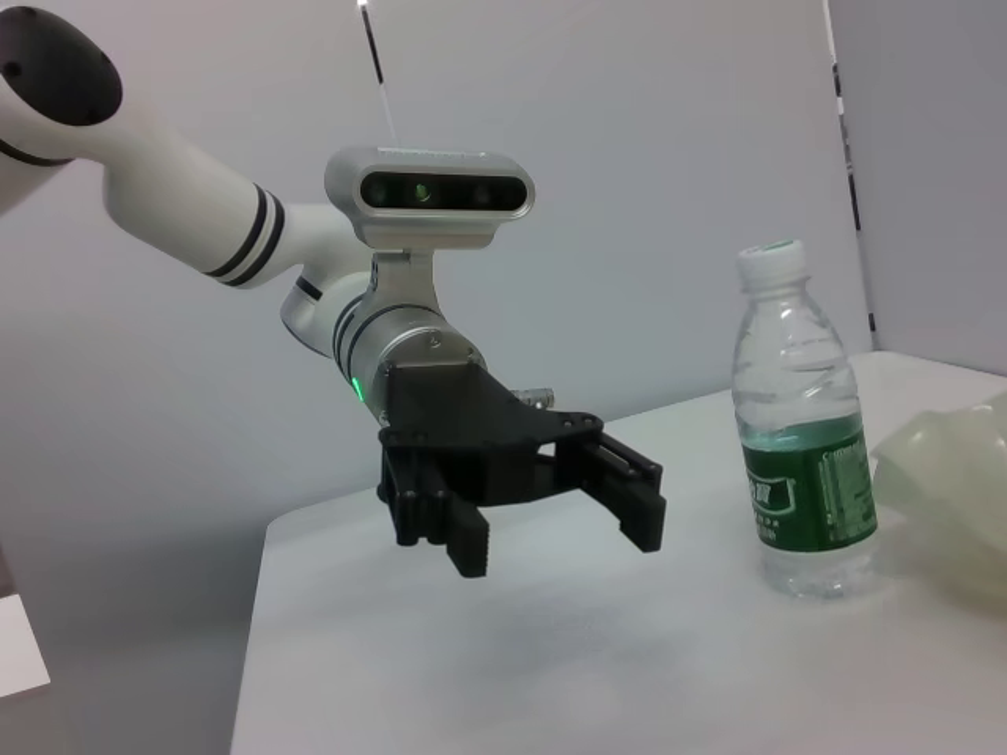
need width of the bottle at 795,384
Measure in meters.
0.057 meters
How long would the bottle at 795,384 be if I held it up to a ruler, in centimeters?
18.0 centimeters
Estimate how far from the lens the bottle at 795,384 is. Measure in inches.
18.2 inches
